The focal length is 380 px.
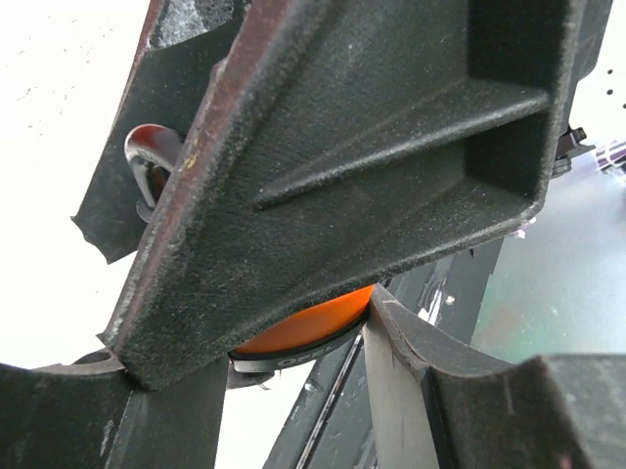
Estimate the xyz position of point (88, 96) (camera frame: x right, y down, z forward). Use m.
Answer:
(-0.188, -0.119, 0.314)

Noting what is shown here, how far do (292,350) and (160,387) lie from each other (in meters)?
0.041

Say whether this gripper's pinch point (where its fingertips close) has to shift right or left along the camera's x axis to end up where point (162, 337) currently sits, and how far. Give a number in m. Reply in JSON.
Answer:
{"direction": "left", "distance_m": 0.020}

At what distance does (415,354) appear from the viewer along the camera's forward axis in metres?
0.077

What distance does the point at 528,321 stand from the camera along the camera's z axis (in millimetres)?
484

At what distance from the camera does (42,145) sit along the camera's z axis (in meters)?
0.289

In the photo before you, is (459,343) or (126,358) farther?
(459,343)

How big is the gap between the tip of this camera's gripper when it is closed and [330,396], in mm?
230

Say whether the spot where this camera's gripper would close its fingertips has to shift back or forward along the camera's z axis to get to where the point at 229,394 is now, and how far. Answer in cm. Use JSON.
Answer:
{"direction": "forward", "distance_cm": 15.3}

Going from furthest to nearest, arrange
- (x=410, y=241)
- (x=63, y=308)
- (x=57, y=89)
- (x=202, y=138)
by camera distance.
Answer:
1. (x=57, y=89)
2. (x=63, y=308)
3. (x=410, y=241)
4. (x=202, y=138)

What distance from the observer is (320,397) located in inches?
13.34

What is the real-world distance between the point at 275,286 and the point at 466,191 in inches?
1.68

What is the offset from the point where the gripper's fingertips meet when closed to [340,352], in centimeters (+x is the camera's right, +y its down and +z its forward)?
(3.0, 8.8, 21.1)

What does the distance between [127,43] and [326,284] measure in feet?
1.211

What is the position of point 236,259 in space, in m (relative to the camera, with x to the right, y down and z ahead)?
(-0.013, 0.003, 0.063)

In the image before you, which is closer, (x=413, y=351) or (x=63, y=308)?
(x=413, y=351)

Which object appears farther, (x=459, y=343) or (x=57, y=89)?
(x=57, y=89)

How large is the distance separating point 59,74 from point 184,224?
341 millimetres

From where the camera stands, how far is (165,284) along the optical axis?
0.199 feet

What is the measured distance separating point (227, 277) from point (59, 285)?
0.267 m

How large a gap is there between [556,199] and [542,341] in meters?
0.232

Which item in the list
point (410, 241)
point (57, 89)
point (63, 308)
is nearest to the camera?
point (410, 241)

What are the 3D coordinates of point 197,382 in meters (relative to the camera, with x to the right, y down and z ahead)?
(-0.029, 0.035, 0.093)

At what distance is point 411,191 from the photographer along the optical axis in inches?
2.90

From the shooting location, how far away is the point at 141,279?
0.203 ft

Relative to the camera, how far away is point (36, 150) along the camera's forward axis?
0.939 feet

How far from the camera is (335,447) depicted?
332mm
